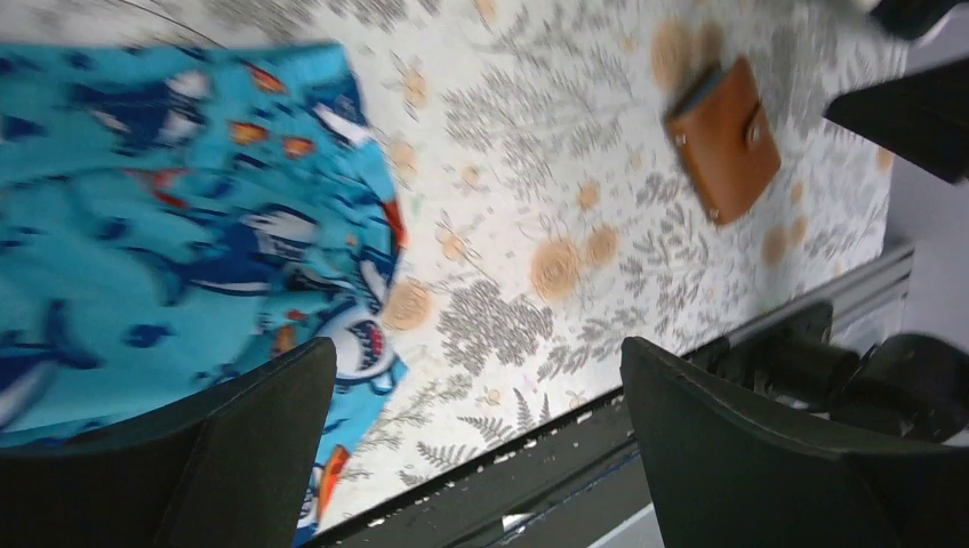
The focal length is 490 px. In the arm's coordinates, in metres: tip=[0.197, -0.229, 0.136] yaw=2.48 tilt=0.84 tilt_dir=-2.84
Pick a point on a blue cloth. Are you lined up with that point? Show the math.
Blue cloth: pixel (203, 228)
Spot straight below the gripper: (364, 277)
Offset right in the picture ≈ -0.067 m
Offset up in the picture ≈ 0.031 m
Picture right, in the arm's axes = (cos(yaw), sin(yaw)) = (cos(2.48), sin(2.48)) = (-0.789, 0.614)
Picture up, in the arm's axes = (-sin(yaw), cos(yaw)) = (-0.614, -0.789)
Move = offset right · picture right + offset up · picture up = -0.067 · (-0.789, 0.614) + 0.031 · (-0.614, -0.789) = (0.034, -0.066) m
New position = tip + move = (0.197, -0.229) + (0.034, -0.066) = (0.231, -0.295) m
Length of the move = √(0.034² + (-0.066)²) = 0.074 m
Lined up (within 0.02 m)? 0.074 ≥ 0.02, so no
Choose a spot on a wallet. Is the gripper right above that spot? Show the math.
Wallet: pixel (718, 126)
Spot straight below the gripper: (364, 277)
Offset right in the picture ≈ 0.258 m
Offset up in the picture ≈ 0.082 m
Picture right, in the arm's axes = (cos(yaw), sin(yaw)) = (cos(2.48), sin(2.48)) = (-0.789, 0.614)
Picture up, in the arm's axes = (-sin(yaw), cos(yaw)) = (-0.614, -0.789)
Move = offset right · picture right + offset up · picture up = 0.258 · (-0.789, 0.614) + 0.082 · (-0.614, -0.789) = (-0.254, 0.094) m
New position = tip + move = (0.197, -0.229) + (-0.254, 0.094) = (-0.057, -0.135) m
Length of the move = √((-0.254)² + 0.094²) = 0.271 m
Lined up (within 0.02 m)? 0.271 ≥ 0.02, so no
